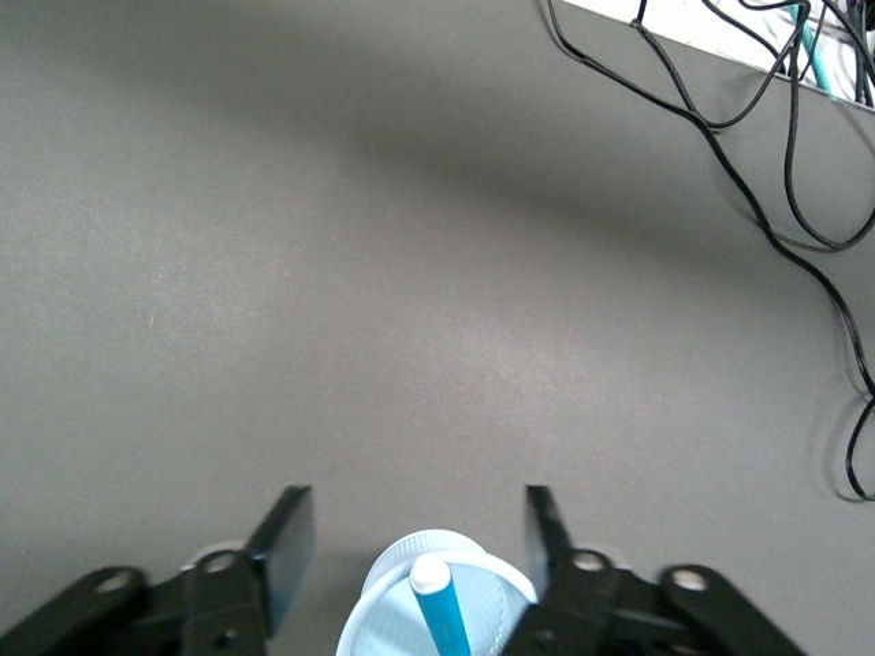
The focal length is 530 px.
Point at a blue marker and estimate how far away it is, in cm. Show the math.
Pixel: (440, 618)
Opposite edges: (422, 611), (459, 601)
Apparent size = sqrt((459 - 422)**2 + (611 - 601)**2) = 38 px
Physical size ~ 1.5 cm
Distance from the camera = focal length * physical size / apparent size = 530 * 1.5 / 38 = 20.9 cm
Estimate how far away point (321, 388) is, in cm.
31.6
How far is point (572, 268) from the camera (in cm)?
35.8
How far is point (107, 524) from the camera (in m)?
0.28
